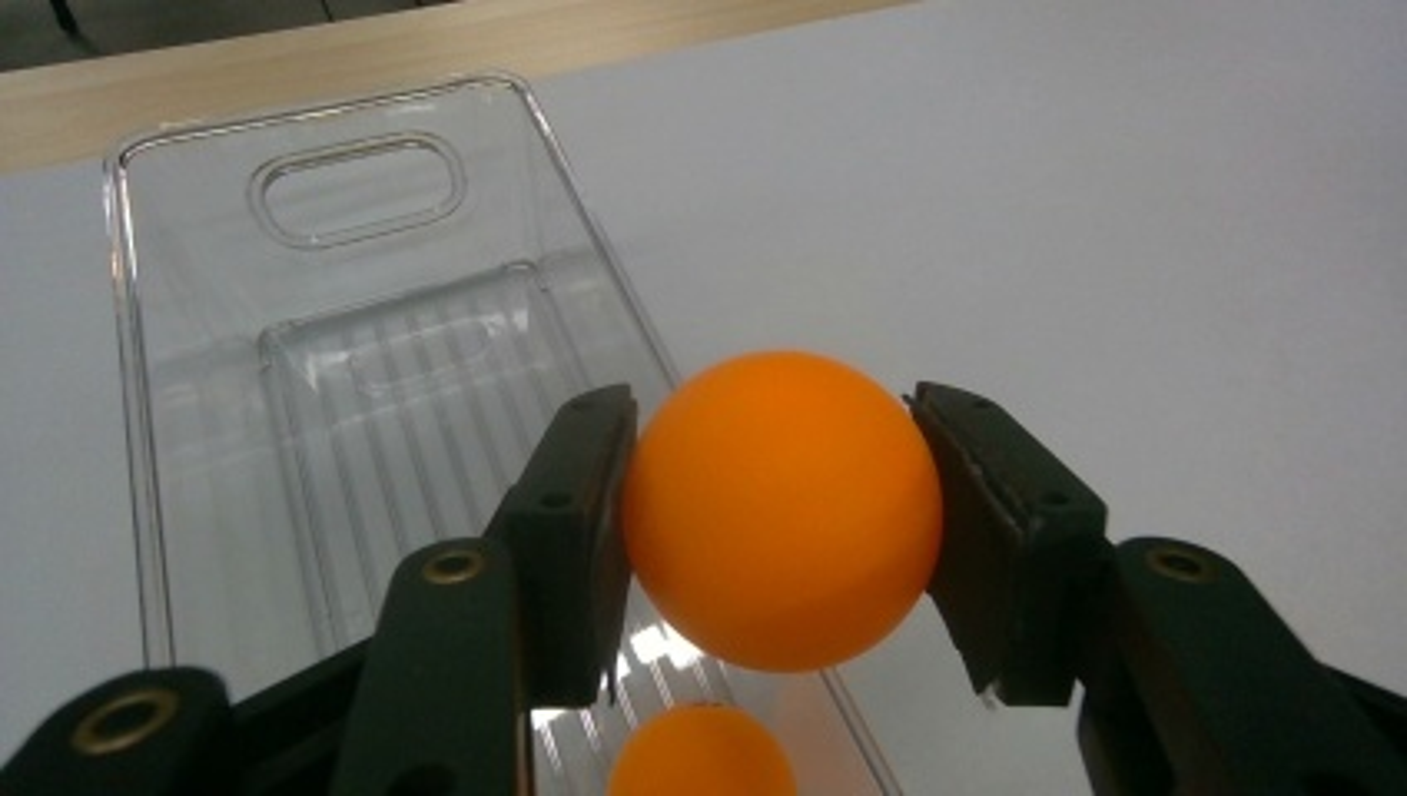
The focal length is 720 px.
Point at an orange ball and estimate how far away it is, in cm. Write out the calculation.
Pixel: (701, 754)
Edge pixels: (622, 749), (781, 749)
Size in the image = 781 - 622 = 159 px
Real size: about 3.4 cm
Distance from the camera = focal length * real size / size in the image = 720 * 3.4 / 159 = 15.4 cm
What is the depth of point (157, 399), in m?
0.214
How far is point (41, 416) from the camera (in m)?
0.209
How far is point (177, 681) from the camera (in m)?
0.058
